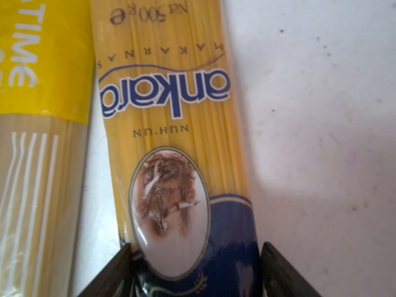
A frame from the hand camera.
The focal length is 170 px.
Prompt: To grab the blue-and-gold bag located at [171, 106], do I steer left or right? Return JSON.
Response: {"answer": "left"}

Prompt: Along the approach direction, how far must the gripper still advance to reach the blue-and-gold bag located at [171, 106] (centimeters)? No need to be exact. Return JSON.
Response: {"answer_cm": 3}

